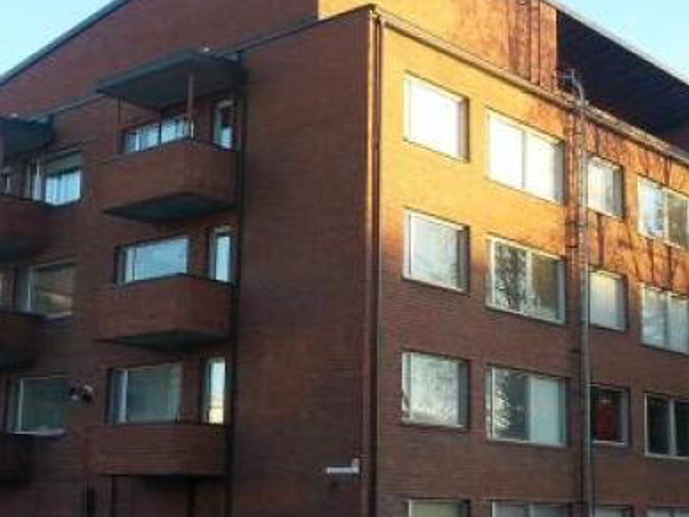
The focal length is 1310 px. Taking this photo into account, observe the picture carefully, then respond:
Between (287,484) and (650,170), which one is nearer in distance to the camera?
(287,484)

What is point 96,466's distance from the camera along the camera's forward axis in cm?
2684

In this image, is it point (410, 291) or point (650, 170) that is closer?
point (410, 291)

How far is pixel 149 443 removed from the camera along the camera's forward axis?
2588 cm

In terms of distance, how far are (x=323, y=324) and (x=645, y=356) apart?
11.0 m

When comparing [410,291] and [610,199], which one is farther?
[610,199]

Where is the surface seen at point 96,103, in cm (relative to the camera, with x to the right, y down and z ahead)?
(-601, -376, 3190)

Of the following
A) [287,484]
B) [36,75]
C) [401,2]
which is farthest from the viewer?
[36,75]

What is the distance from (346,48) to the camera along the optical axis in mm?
25916

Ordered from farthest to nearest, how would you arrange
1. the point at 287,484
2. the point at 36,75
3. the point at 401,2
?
the point at 36,75, the point at 401,2, the point at 287,484

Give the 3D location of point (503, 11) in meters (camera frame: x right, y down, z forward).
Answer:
(3.87, -6.00, 31.83)

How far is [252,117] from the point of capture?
27.5 metres

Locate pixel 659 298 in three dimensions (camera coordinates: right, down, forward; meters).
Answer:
(8.19, 1.03, 34.07)

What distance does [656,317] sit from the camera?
3379 centimetres

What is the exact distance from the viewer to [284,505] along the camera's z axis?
24.8 metres

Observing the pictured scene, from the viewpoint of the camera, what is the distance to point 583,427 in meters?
29.5

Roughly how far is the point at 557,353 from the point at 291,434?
23.9 ft

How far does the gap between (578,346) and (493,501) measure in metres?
4.91

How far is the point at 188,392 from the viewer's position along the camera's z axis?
2735 centimetres

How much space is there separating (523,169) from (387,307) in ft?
21.2

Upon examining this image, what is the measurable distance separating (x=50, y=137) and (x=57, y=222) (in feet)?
7.40

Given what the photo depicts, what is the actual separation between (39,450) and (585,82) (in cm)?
1784

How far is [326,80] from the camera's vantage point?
1032 inches
